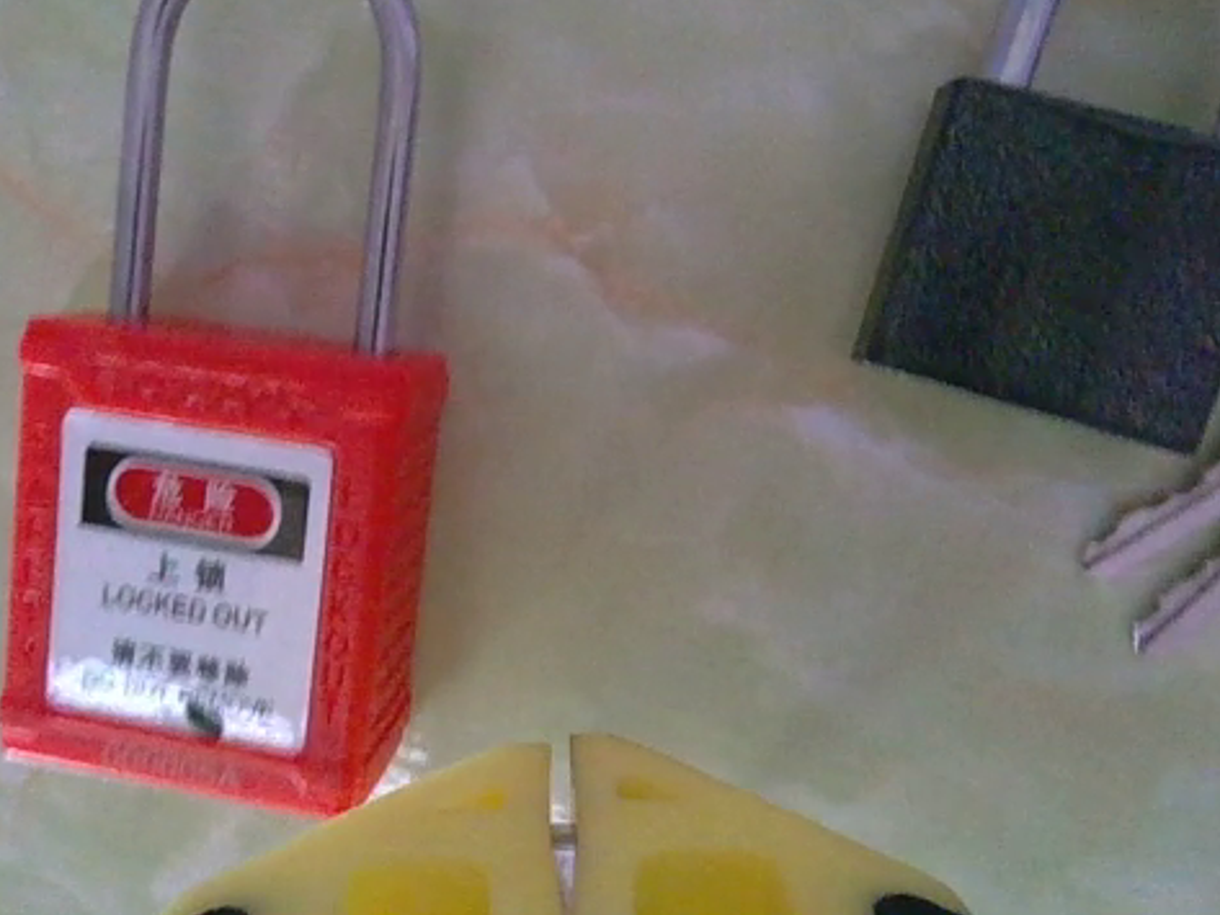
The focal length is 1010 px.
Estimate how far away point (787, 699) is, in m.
0.11
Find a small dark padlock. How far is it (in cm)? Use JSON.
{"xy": [1082, 248], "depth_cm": 9.0}
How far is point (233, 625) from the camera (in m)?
0.10
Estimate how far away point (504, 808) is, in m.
0.08
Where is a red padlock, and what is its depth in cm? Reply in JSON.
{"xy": [228, 480], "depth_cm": 9.5}
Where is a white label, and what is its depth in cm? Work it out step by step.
Location: (192, 532)
Edges: (168, 727), (202, 430)
Size in the image = sqrt((202 - 168)**2 + (727 - 430)**2) = 299 px
Real size ~ 3.0 cm
Depth = focal length * real size / size in the image = 1010 * 3.0 / 299 = 10.1 cm
